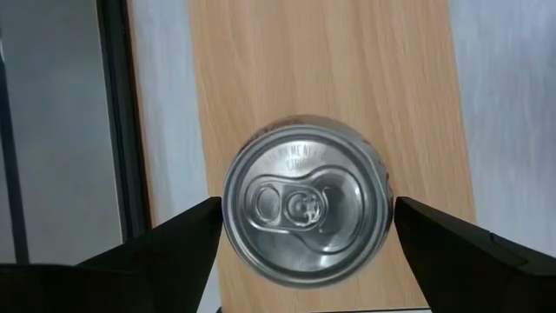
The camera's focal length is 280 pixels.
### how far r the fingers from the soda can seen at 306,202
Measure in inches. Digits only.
0.8

